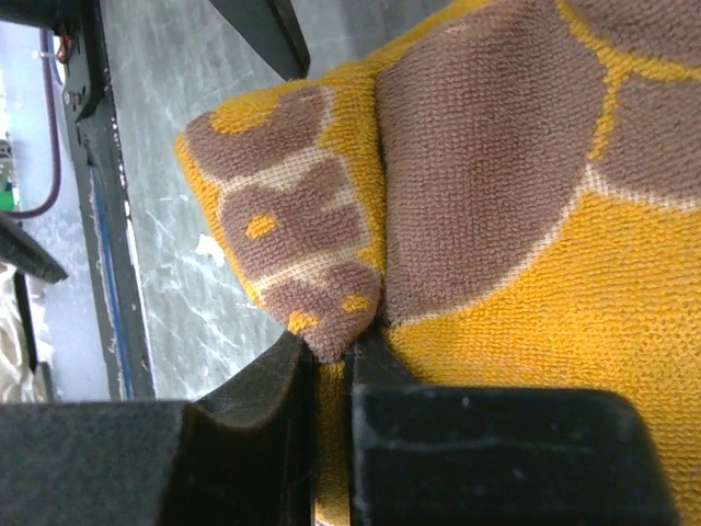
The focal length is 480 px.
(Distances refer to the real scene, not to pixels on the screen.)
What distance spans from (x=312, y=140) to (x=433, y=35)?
35 millimetres

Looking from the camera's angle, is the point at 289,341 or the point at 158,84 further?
the point at 158,84

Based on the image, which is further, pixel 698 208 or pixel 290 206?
pixel 290 206

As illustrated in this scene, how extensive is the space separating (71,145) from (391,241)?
43.4 cm

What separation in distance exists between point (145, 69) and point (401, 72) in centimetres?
25.4

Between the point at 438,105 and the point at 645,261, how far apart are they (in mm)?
51

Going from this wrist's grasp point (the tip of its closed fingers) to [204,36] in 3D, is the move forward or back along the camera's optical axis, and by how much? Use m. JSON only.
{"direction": "forward", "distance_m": 0.089}

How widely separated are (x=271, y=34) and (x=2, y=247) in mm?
87

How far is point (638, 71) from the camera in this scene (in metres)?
0.08

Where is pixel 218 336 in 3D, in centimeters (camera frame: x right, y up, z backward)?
(-7.2, -4.0, -26.1)

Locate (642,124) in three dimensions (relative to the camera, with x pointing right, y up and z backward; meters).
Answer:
(0.053, 0.025, -0.084)

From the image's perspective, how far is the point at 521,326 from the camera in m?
0.10

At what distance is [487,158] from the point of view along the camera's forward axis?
101 millimetres

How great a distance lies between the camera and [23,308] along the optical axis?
975 millimetres

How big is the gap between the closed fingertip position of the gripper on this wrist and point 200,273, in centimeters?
14.5

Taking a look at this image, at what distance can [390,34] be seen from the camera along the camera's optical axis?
0.483ft

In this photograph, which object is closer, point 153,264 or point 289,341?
point 289,341

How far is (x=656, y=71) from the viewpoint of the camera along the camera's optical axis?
0.269 ft

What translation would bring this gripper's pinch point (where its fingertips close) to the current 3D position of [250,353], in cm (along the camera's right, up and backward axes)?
(-4.6, -2.7, -8.6)

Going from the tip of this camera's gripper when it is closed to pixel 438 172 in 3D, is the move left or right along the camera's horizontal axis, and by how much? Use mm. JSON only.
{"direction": "right", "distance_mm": 22}

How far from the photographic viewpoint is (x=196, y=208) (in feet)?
0.87

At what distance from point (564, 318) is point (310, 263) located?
5.5 cm

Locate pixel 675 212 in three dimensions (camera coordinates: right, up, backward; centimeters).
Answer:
(5.6, 0.9, -8.1)

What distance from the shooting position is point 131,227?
34.9 centimetres

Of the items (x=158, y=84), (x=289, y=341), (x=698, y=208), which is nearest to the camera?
(x=698, y=208)

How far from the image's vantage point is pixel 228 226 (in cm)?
11.4

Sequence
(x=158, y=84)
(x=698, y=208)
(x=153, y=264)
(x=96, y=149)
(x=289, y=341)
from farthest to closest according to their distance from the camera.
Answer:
(x=96, y=149) → (x=153, y=264) → (x=158, y=84) → (x=289, y=341) → (x=698, y=208)
